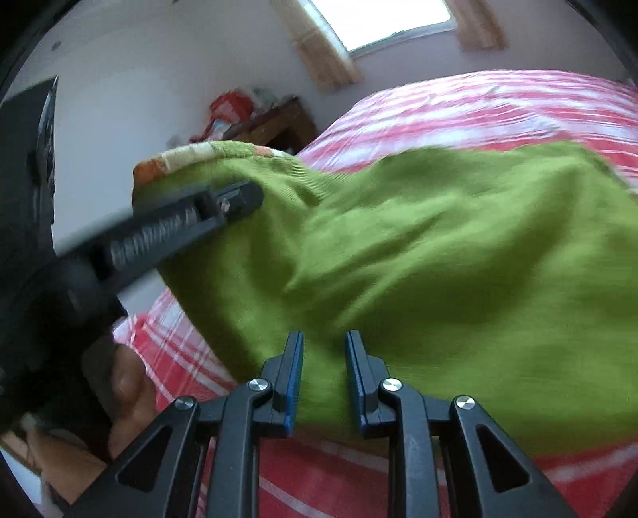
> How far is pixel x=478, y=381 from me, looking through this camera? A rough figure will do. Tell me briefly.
8 cm, roughly.
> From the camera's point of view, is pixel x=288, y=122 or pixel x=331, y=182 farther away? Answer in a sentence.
Pixel x=288, y=122, it's more distant.
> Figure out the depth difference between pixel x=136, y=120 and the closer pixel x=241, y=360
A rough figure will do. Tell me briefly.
Roughly 110 cm farther from the camera.
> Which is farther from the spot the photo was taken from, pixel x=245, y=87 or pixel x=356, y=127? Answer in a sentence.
Pixel x=245, y=87 is the farther one.
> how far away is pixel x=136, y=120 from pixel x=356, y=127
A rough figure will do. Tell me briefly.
Around 188 cm, point to point.
